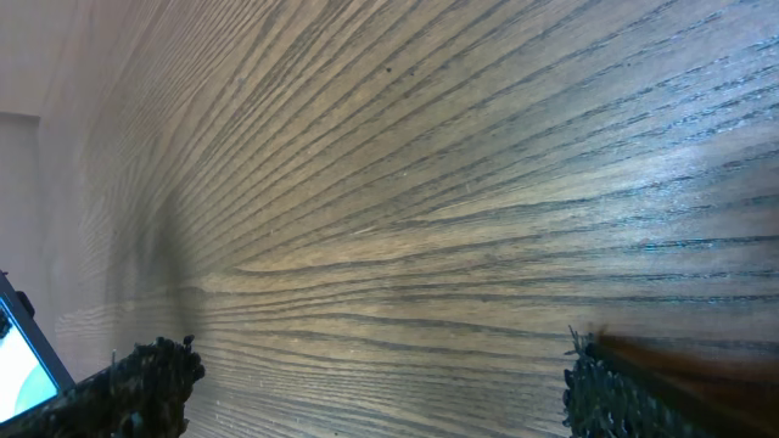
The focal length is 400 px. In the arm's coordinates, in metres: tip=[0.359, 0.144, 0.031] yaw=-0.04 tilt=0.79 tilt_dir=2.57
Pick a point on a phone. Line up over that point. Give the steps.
Phone: pixel (33, 372)
Spot straight below the gripper: (472, 321)
Gap right in the picture ≈ -0.216 m
Gap up in the picture ≈ -0.057 m
Picture right, in the arm's axes = (cos(yaw), sin(yaw)) = (cos(-0.04), sin(-0.04)) = (0.999, -0.040)
Picture up, in the arm's axes = (-sin(yaw), cos(yaw)) = (0.040, 0.999)
Move = gap right × picture right + gap up × picture up = -0.216 × (0.999, -0.040) + (-0.057) × (0.040, 0.999) = (-0.218, -0.048) m
New position = tip + move = (0.359, 0.144) + (-0.218, -0.048) = (0.141, 0.096) m
Length of the move = √((-0.218)² + (-0.048)²) = 0.223 m
Lined up already (within 0.02 m)? 0.223 ≥ 0.02, so no
